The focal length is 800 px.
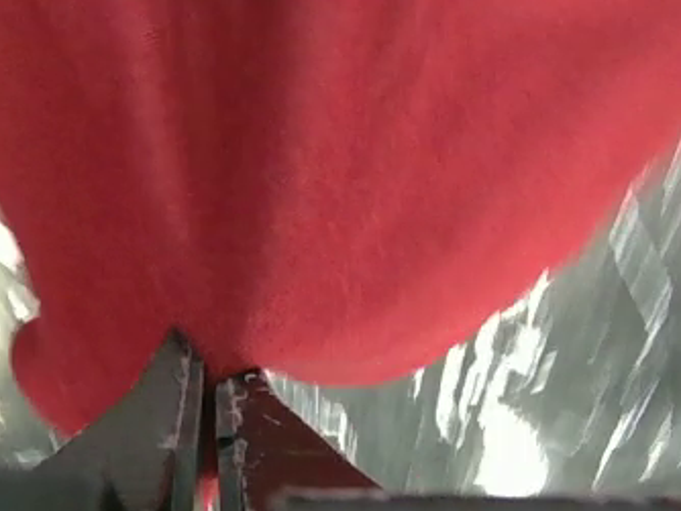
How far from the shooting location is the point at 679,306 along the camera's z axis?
37.5 centimetres

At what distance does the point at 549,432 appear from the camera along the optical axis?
0.374 metres

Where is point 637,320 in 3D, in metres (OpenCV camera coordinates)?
(0.128, 0.028, 0.369)

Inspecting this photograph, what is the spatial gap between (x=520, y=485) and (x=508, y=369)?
6.2 cm

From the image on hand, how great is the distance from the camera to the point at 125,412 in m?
0.096

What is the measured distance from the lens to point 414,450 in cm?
35.1

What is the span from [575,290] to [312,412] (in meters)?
0.122

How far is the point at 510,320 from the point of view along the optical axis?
13.60 inches

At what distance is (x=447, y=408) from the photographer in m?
0.350

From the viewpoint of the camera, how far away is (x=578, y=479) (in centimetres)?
38.9

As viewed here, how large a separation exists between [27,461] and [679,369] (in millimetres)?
290

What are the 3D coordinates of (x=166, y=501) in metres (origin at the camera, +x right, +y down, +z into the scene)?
(-0.015, 0.022, 0.069)

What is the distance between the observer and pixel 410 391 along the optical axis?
0.341 meters

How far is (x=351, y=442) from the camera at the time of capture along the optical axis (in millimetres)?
339

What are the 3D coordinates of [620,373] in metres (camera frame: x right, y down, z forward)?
(0.123, 0.053, 0.376)
